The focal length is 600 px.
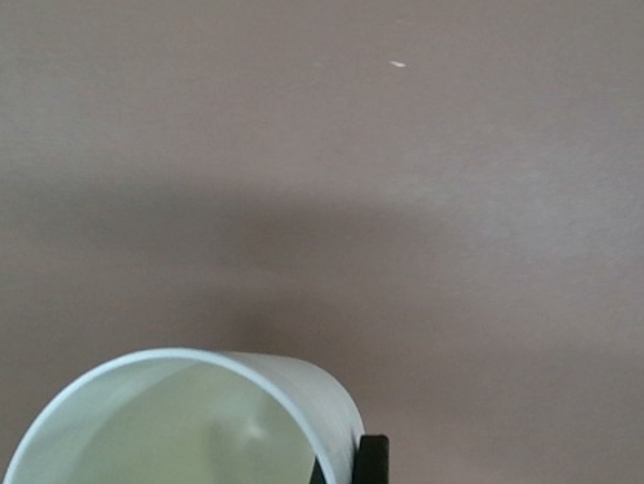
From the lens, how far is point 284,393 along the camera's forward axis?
134 mm

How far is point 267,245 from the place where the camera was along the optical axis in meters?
0.305

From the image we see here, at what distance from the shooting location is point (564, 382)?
28.5cm

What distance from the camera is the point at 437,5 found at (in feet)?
0.941

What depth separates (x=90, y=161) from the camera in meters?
0.317

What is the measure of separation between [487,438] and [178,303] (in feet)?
0.559

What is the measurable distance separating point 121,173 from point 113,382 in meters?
0.180

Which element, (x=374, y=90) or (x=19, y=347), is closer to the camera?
(x=374, y=90)

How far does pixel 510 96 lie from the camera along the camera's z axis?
28.3 cm

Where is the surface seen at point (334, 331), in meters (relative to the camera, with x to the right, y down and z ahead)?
(0.007, 0.045, 0.302)

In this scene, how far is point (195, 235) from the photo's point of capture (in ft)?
1.019

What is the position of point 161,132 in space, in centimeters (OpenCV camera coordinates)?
(-7.9, -5.5, 31.1)

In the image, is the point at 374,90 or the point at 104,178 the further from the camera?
the point at 104,178

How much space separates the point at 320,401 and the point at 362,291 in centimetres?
14.6

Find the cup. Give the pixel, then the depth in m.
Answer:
(159, 469), 0.185 m

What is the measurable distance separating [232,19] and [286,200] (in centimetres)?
9.3

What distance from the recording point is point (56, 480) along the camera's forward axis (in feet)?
0.506
